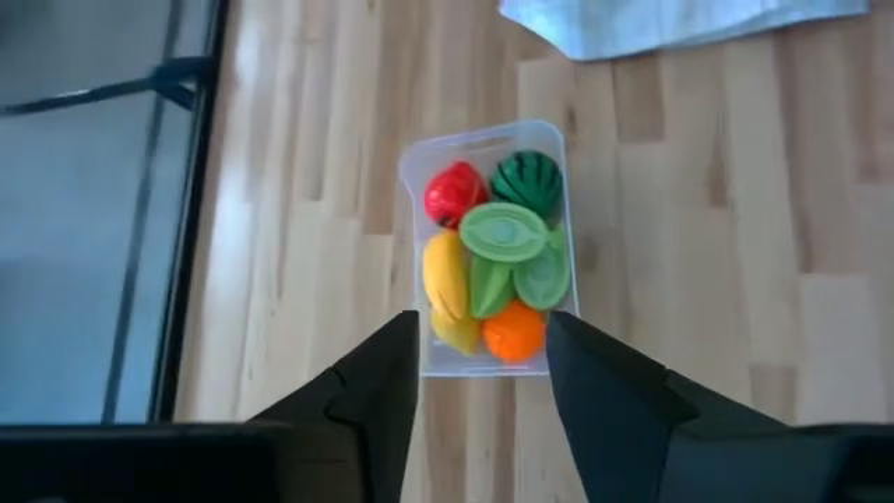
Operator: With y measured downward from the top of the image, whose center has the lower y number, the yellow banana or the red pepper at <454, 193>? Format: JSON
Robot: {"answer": "the red pepper"}
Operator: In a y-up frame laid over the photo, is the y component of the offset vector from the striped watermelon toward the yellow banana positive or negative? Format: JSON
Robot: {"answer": "negative"}
